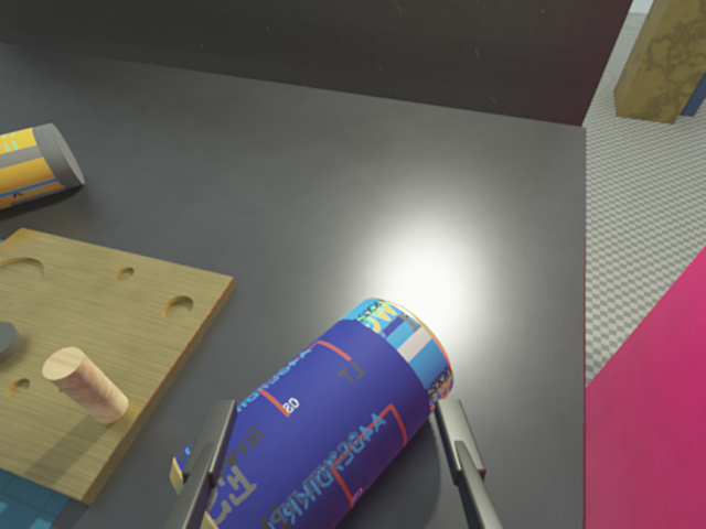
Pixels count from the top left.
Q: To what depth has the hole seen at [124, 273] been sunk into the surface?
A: approx. 4 mm
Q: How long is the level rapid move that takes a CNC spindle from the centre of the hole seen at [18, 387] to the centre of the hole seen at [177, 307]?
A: approx. 95 mm
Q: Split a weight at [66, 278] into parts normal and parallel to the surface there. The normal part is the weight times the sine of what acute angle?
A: approx. 90 deg
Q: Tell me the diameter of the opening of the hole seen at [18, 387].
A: approx. 12 mm
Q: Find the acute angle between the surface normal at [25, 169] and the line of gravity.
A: approx. 70 deg
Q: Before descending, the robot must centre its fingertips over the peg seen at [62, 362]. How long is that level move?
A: approx. 132 mm
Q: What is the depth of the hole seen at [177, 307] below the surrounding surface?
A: approx. 5 mm
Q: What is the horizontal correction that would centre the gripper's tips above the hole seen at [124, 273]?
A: approx. 208 mm
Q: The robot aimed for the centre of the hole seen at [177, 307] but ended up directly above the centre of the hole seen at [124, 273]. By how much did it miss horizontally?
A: approx. 58 mm
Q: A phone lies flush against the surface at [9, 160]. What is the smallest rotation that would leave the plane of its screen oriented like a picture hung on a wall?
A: approx. 40 deg
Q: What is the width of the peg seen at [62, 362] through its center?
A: approx. 17 mm
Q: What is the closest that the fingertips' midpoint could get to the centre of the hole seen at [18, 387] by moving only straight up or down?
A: approx. 193 mm
